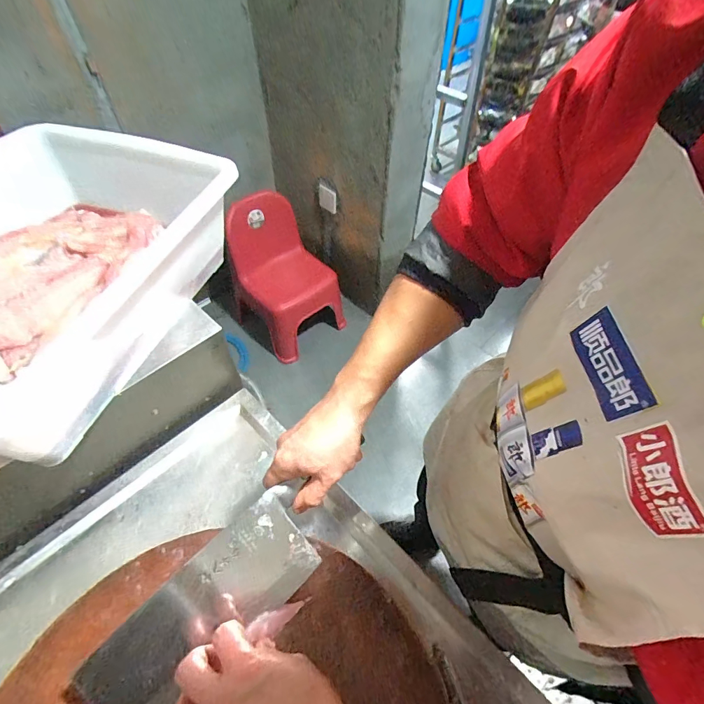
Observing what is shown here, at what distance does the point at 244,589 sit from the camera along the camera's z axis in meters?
0.375

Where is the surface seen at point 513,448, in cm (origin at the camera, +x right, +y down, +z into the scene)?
(11.6, 6.9, 28.4)

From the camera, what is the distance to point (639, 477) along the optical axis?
19.1cm

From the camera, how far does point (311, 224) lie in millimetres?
1617

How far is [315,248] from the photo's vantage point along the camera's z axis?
166.5cm

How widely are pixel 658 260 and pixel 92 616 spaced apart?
528 mm

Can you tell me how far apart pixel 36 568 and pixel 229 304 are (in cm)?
144.3

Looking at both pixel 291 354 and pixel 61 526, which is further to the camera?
pixel 291 354

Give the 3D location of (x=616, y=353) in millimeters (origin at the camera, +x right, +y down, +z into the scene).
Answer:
(139, 1, 207)

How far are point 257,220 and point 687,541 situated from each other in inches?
64.87

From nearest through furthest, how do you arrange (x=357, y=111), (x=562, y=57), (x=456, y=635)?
1. (x=456, y=635)
2. (x=357, y=111)
3. (x=562, y=57)

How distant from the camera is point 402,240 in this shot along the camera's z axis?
154.0 cm

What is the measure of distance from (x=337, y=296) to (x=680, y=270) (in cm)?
155.9

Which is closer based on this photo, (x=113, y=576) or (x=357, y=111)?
(x=113, y=576)

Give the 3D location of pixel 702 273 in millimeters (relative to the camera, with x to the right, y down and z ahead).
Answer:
(148, -33, 166)

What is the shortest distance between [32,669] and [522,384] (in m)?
0.486

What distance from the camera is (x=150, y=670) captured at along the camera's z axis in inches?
13.28

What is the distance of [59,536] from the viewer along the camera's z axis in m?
0.499

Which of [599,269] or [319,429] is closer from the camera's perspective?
[599,269]

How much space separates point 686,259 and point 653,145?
67mm

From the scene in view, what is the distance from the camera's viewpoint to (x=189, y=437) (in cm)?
58.6

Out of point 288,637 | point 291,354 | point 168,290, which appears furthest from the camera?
point 291,354

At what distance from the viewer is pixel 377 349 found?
0.386 meters
